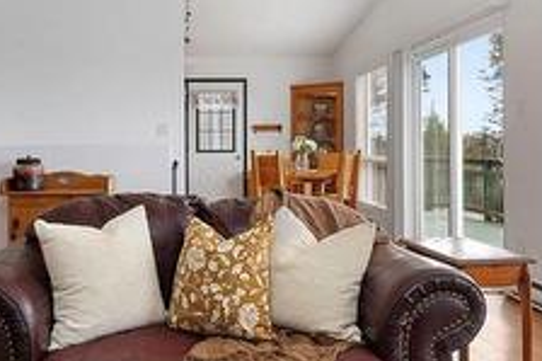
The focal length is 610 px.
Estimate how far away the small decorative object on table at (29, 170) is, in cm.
476.6
